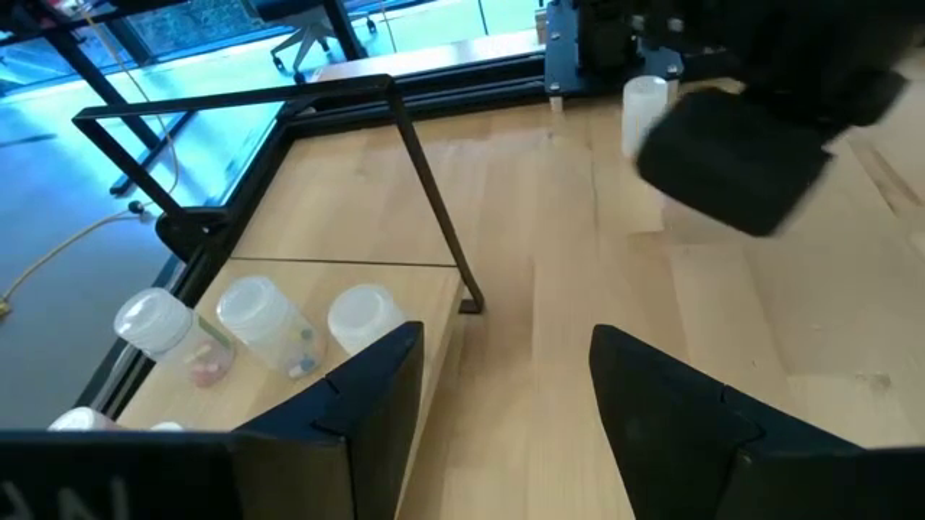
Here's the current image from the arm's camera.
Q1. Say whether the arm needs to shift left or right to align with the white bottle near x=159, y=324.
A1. left

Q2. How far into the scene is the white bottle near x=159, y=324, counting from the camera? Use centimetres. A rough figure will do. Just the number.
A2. 26

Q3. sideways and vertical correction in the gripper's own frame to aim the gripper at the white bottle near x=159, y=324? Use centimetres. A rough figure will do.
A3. 18 left, then 6 down

